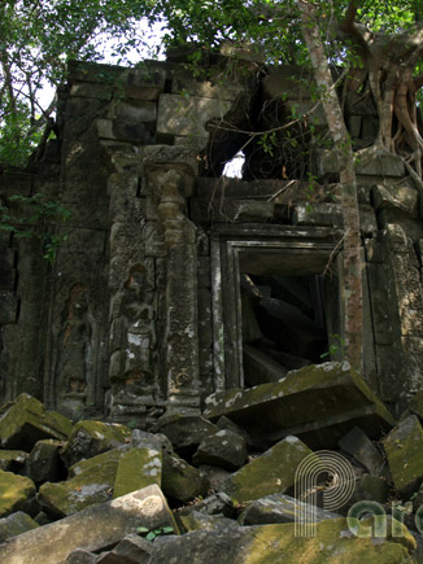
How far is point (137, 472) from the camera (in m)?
4.42
